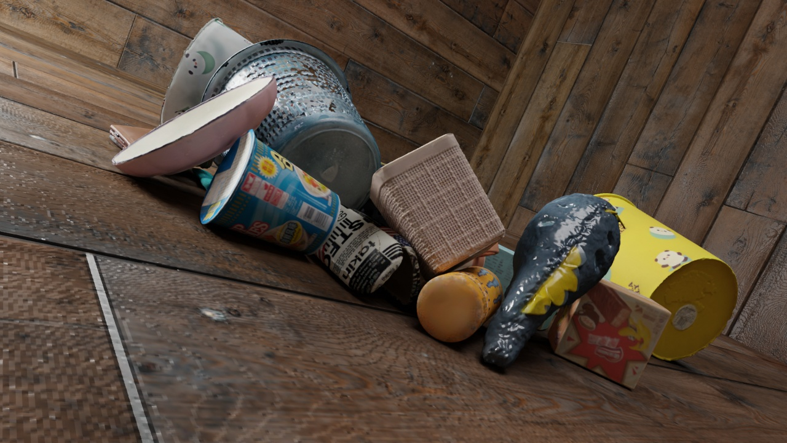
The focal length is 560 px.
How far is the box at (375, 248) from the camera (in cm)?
57.6
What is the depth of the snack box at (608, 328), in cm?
63.9
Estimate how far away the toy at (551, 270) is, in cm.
59.7
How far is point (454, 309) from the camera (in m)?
0.513
